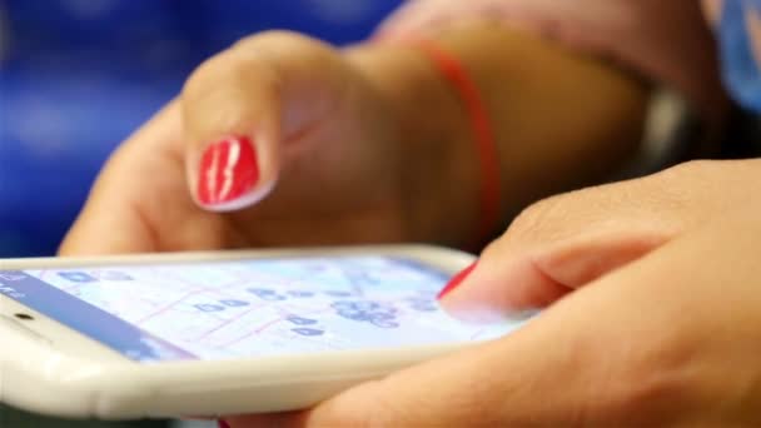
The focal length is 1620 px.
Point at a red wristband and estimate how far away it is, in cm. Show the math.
Pixel: (480, 135)
Opposite edges: (437, 45), (497, 225)
Apparent span = √((497 − 437)² + (225 − 45)²) = 190 px
Real span ≈ 4.8 cm
Distance from the camera = focal length × real span / apparent span = 1620 × 4.8 / 190 = 40.9 cm
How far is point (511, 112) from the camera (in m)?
0.416
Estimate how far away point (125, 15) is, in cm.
53.9
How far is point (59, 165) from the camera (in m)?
0.441
